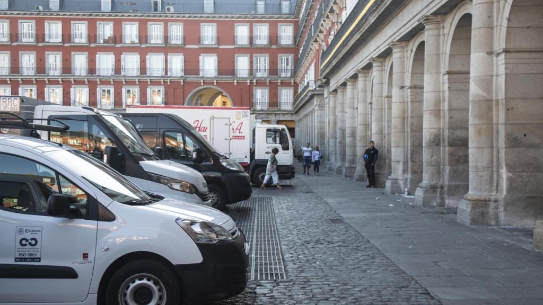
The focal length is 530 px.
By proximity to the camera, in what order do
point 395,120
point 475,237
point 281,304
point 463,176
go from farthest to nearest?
point 395,120 > point 463,176 > point 475,237 > point 281,304

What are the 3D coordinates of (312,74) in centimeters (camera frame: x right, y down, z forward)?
(354, -669, 4566)

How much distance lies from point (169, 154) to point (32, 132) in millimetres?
5584

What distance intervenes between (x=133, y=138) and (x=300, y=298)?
5.36 m

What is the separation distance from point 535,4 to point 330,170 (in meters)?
24.0

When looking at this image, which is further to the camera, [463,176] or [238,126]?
[238,126]

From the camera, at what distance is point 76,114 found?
31.9 feet

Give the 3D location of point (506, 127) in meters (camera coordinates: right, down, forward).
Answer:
(4.76, -0.50, 10.73)

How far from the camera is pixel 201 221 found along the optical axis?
5.16m

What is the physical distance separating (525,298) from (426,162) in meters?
9.07

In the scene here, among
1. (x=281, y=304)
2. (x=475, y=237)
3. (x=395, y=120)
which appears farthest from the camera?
(x=395, y=120)

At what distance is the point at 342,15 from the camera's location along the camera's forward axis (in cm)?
3020

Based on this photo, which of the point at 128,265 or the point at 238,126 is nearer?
the point at 128,265

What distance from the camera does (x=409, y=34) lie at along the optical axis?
1645 centimetres

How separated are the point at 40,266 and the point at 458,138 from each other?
11.7 m

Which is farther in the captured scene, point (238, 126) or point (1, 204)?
point (238, 126)

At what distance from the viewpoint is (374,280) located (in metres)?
6.66

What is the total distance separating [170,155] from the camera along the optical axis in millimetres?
13570

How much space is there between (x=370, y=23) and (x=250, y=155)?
7.05 m

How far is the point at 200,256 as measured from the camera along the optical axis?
4.90m

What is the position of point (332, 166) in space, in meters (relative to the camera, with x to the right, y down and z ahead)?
(3.85, 0.85, 33.31)

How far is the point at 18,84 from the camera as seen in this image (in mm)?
62750

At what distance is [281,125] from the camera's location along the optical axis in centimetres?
2352
